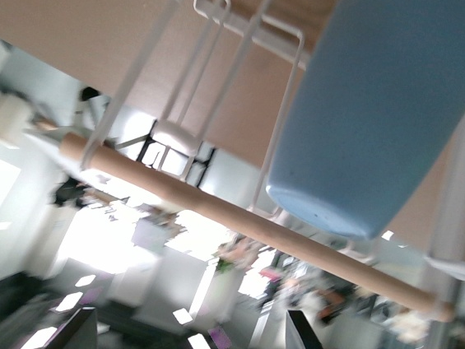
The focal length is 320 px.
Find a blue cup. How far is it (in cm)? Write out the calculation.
Position in the image: (379, 109)
Endpoints: (307, 71), (450, 135)
Span in the image = √((450 - 307)² + (135 - 71)²) = 157 px
True span ≈ 6.6 cm
Distance = focal length · true span / span in the image = 320 · 6.6 / 157 = 13.5 cm
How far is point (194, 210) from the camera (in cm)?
16.8
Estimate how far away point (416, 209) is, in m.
0.50
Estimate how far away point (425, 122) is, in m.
0.13
